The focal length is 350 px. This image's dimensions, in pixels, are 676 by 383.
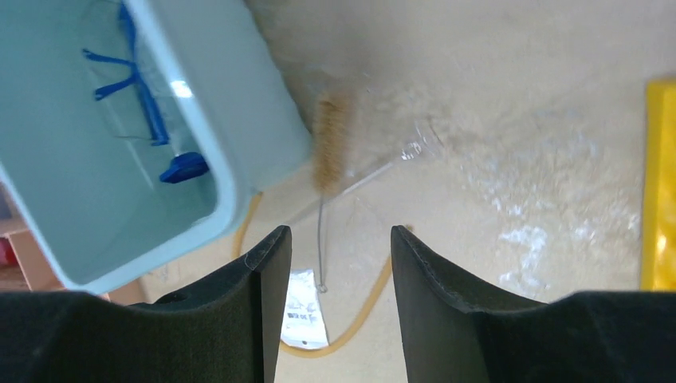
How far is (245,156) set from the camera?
209mm

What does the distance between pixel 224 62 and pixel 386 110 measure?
0.423 ft

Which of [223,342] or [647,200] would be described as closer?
[223,342]

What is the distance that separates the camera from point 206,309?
6.1cm

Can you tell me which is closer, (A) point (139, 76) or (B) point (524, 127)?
(B) point (524, 127)

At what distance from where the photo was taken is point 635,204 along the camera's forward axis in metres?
0.23

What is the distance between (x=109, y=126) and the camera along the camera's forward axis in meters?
0.34

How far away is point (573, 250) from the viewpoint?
0.845ft

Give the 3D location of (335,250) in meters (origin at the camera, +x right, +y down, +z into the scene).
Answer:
(-0.009, 0.052, 0.340)

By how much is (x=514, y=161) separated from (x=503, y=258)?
80 mm

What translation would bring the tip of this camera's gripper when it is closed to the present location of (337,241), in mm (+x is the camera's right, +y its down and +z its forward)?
(-5, 27, 187)

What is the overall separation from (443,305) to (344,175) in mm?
248

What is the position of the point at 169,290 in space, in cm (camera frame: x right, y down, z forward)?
(-23.4, 12.5, 45.9)

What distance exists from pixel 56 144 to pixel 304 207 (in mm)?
221

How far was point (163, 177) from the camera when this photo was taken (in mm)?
339

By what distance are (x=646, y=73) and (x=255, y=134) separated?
25.2 cm

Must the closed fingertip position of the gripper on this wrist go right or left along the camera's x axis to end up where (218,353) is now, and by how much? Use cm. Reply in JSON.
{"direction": "left", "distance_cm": 2.2}

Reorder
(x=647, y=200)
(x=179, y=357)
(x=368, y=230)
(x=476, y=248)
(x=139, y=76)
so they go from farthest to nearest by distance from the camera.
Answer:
(x=139, y=76)
(x=368, y=230)
(x=476, y=248)
(x=647, y=200)
(x=179, y=357)

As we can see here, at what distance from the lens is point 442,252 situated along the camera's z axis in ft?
0.98

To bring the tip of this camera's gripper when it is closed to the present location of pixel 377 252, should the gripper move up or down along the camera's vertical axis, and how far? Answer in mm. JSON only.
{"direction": "down", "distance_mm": 36}

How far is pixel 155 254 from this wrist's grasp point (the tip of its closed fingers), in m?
0.14

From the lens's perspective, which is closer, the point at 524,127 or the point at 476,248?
the point at 524,127

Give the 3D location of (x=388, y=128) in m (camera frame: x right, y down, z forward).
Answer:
(0.037, -0.057, 0.288)

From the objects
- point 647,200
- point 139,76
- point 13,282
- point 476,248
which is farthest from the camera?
point 13,282

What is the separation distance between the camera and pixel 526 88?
0.24 meters

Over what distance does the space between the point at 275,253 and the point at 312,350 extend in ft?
1.03

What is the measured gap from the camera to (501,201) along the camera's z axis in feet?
0.88
